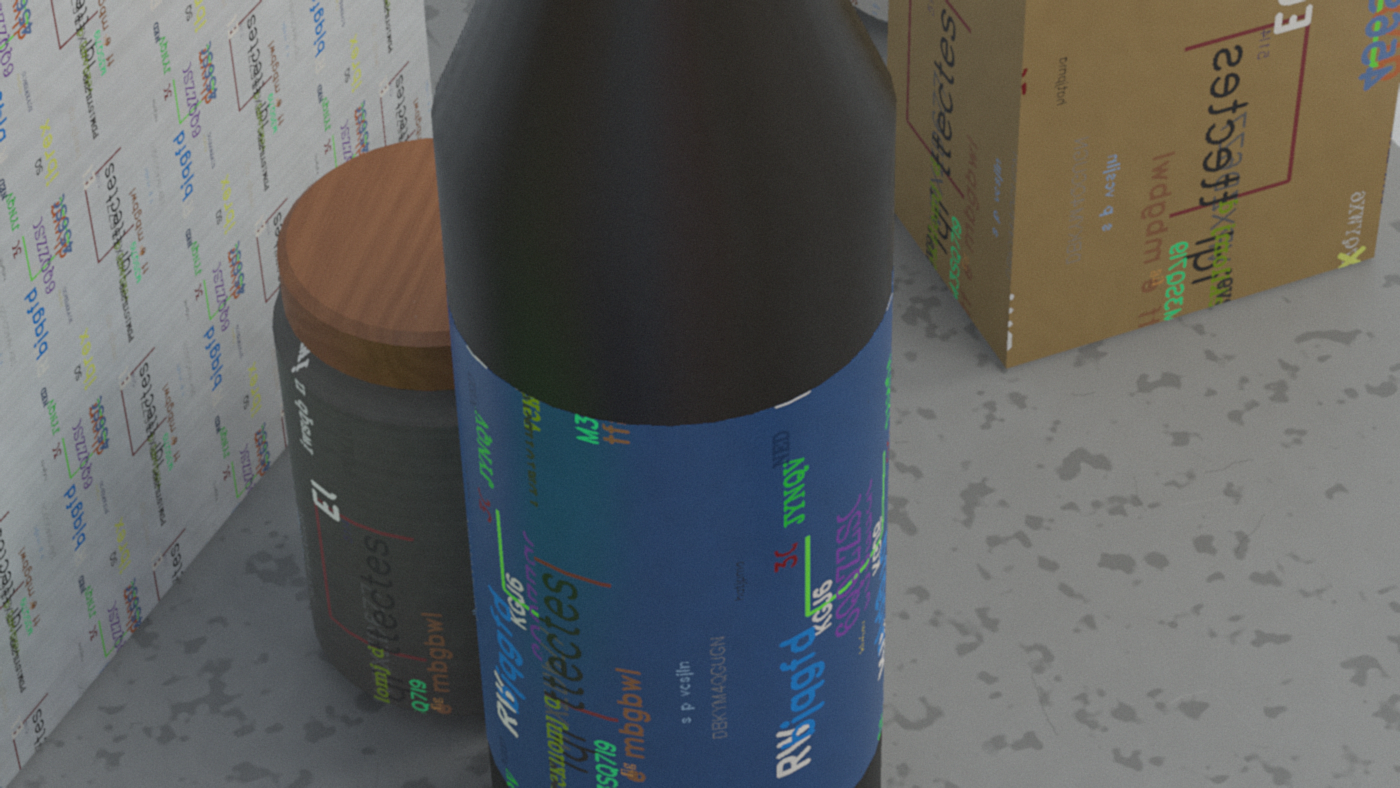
The depth gap between the surface at column 615, row 773 and the farther surface at column 913, row 609 is 11.4 centimetres.
For the surface at column 500, row 327 versus the surface at column 1215, row 43, the deeper object is the surface at column 1215, row 43.
The z-distance from the camera to the surface at column 560, row 470 is 58.5 centimetres.
The surface at column 1231, row 248 appears at a camera distance of 80.4 centimetres.
The surface at column 1119, row 120 is at a depth of 76.3 centimetres.
As the crow flies, the surface at column 500, row 327 to the surface at column 1215, row 43 is 24.5 centimetres.
Going straight from the surface at column 1231, row 248 to the surface at column 615, row 773 covers 24.1 centimetres.
